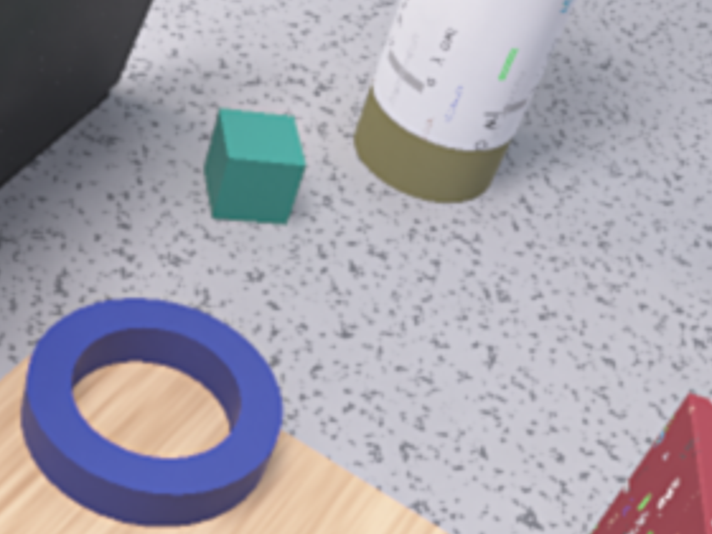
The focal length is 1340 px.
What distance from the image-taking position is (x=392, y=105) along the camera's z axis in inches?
30.00

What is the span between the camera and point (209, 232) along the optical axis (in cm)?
71.1

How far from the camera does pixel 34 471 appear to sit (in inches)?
22.14

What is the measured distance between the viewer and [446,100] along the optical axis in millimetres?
742

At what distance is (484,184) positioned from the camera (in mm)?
796

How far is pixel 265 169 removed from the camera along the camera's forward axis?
0.703 m

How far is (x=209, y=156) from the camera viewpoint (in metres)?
0.735

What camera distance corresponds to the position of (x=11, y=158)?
0.674 metres

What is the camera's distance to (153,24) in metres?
0.840
